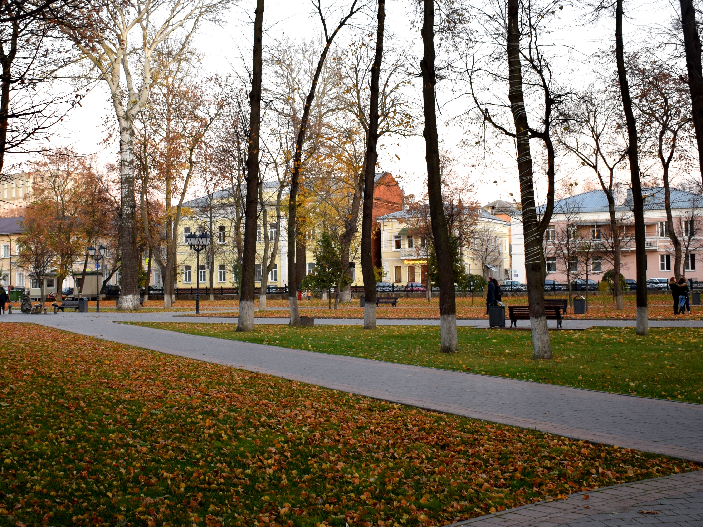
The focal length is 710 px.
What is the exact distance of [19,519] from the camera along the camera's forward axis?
4567 mm

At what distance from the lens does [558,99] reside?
17353 millimetres

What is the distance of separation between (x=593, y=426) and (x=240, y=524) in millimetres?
4795

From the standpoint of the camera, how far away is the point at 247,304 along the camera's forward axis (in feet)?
68.1

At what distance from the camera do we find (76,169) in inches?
1738

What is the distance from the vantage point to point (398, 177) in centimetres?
3635

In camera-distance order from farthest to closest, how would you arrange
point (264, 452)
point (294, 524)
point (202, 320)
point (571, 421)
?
point (202, 320)
point (571, 421)
point (264, 452)
point (294, 524)

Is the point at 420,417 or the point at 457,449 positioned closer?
the point at 457,449

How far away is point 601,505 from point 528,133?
33.5 feet

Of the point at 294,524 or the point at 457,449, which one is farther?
the point at 457,449

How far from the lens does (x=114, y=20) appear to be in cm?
1944

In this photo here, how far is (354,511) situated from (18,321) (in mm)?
25518

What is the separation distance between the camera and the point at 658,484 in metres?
5.93

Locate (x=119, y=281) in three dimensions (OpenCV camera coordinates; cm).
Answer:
(-1858, 143, 5553)

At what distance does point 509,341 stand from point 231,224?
2114 inches

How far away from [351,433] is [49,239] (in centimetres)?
4728

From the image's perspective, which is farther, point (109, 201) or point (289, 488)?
point (109, 201)

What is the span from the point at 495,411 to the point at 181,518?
200 inches

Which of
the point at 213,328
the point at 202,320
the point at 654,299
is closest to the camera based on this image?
the point at 213,328

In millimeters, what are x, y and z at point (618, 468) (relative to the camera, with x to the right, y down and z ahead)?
(2317, 1798, 6436)

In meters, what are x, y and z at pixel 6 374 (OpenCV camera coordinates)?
(-5.16, 1.66, 10.26)

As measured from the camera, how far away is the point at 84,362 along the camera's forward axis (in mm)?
12404

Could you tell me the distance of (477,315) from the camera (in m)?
30.0
